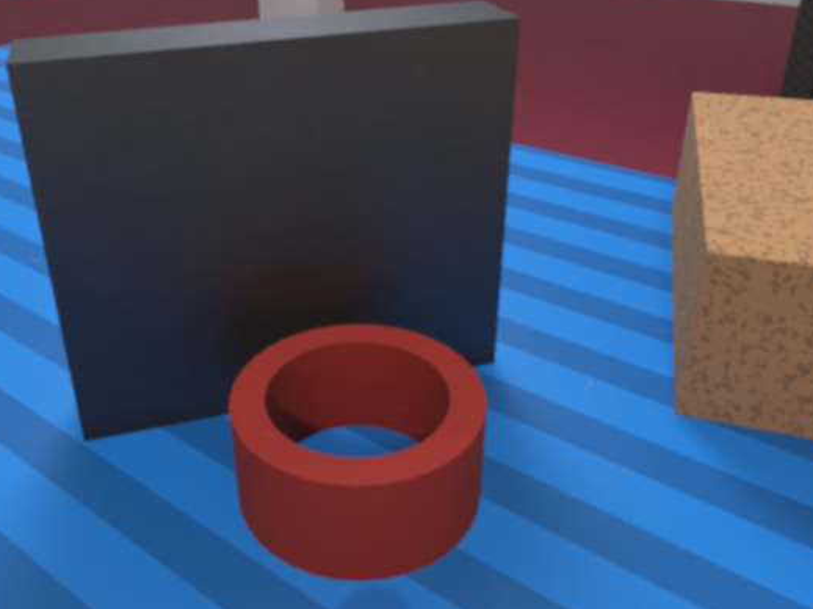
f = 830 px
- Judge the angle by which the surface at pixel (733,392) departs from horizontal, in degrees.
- 90 degrees
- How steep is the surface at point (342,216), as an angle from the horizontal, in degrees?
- 90 degrees
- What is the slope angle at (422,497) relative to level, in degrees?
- 90 degrees
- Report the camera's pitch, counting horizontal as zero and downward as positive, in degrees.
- 32 degrees
